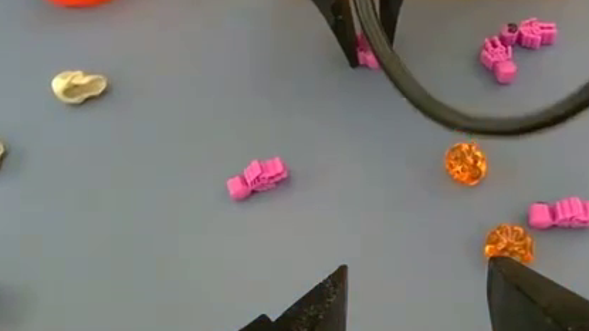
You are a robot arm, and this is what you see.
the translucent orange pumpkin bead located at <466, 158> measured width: 2.2 centimeters
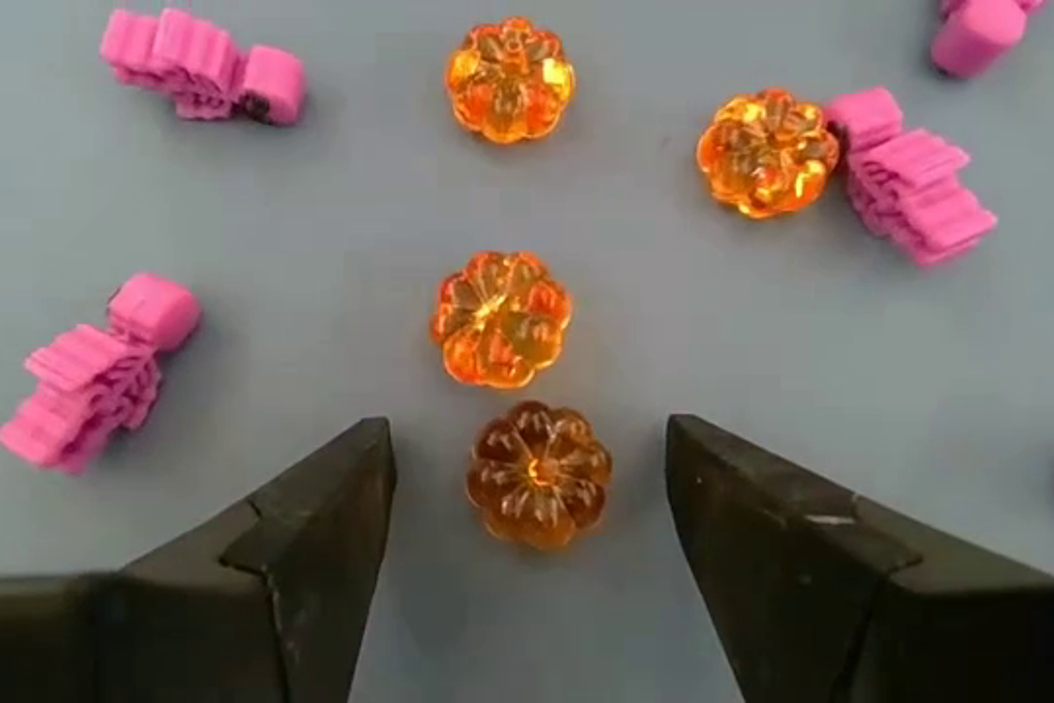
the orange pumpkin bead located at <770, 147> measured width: 2.2 centimeters
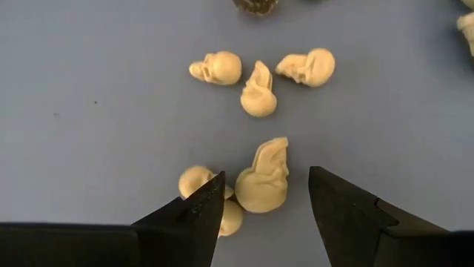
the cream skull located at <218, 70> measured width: 1.3 centimeters
